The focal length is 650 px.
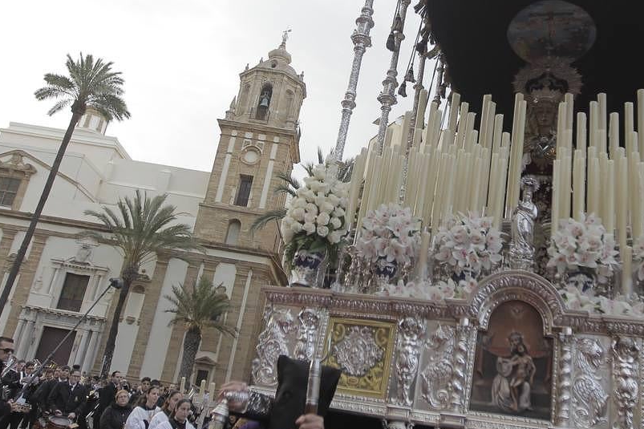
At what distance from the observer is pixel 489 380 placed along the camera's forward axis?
4.44 m

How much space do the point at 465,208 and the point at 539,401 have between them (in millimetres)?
1622

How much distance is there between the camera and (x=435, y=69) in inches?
337

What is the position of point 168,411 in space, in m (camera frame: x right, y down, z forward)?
(-2.11, 2.75, 9.59)

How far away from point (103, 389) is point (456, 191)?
14615 mm

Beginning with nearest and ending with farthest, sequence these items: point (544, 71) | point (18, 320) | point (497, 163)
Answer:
point (497, 163) < point (544, 71) < point (18, 320)

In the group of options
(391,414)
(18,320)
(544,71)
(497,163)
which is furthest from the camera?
(18,320)

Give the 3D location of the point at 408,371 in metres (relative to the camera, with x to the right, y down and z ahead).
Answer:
(0.61, 1.09, 4.57)

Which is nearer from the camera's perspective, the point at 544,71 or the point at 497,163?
the point at 497,163

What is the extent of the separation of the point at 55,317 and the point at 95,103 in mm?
15107

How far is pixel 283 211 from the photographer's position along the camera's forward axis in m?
30.9

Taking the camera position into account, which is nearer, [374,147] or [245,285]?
[374,147]

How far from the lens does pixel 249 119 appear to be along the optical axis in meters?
44.0

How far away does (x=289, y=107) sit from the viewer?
147 ft

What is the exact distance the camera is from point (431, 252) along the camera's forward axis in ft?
16.7

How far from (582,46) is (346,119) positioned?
11.1 ft

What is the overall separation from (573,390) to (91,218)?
140 ft

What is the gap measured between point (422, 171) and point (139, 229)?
30.1m

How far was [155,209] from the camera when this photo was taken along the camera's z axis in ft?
115

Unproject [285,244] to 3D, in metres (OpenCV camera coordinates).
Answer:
(-0.29, 0.25, 5.45)

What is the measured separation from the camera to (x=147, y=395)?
9.72 metres

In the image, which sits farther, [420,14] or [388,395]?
[420,14]

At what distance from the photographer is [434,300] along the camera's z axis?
4625mm
